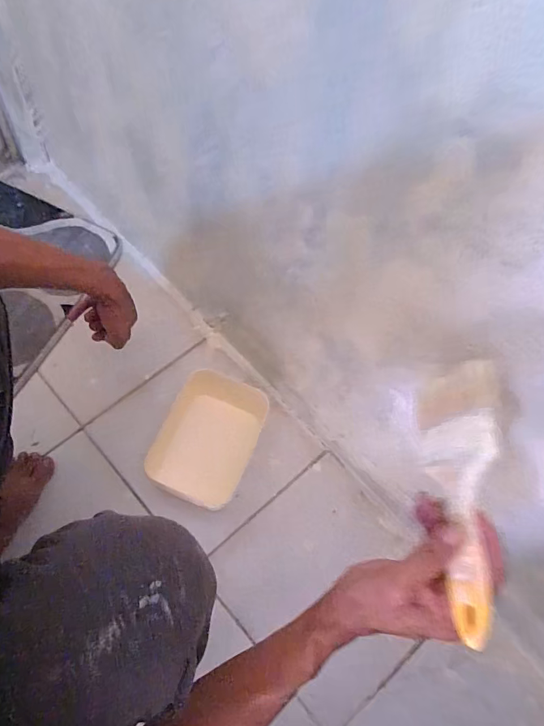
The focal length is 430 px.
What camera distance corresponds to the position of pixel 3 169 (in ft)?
2.819

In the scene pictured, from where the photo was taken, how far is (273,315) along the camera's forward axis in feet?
2.145

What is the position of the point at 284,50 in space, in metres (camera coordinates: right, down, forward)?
(0.001, -0.252, 0.422)

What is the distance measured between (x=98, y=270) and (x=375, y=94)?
0.336 m

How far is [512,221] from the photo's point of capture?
352 millimetres

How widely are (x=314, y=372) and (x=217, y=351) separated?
0.207 meters

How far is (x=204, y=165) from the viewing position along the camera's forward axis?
1.880 ft

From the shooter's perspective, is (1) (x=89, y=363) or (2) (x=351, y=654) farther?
(1) (x=89, y=363)

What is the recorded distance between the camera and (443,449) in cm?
35.0

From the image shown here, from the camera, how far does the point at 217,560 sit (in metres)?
0.594

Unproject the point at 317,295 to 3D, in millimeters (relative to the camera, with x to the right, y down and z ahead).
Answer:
(46, -70, 550)

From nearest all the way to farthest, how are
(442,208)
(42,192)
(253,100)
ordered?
(442,208) < (253,100) < (42,192)

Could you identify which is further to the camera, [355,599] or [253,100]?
[253,100]

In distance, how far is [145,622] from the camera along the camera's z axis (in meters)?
0.220

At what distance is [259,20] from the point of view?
1.391ft

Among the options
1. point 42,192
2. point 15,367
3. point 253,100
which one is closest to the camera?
point 253,100

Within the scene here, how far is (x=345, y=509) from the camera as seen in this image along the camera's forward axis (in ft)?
2.198

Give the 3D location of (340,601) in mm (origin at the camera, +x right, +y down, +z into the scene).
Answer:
(51, 189, 319)

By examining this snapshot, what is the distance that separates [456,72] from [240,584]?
58.9 centimetres

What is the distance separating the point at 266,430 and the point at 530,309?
42.6 centimetres

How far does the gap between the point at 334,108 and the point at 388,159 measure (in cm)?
6.5

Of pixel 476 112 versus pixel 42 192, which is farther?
pixel 42 192

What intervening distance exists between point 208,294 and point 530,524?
0.554 metres
